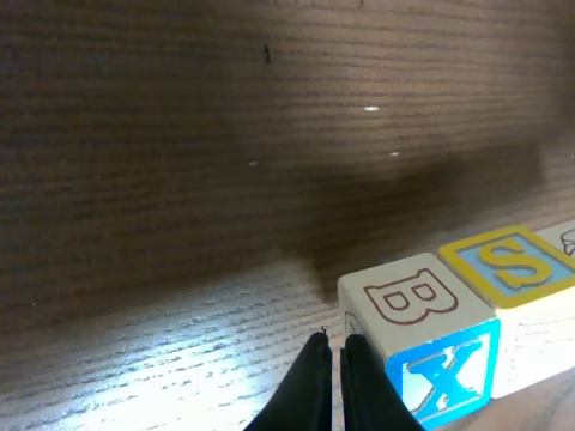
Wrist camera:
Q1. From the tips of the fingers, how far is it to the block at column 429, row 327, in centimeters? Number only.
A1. 2.5

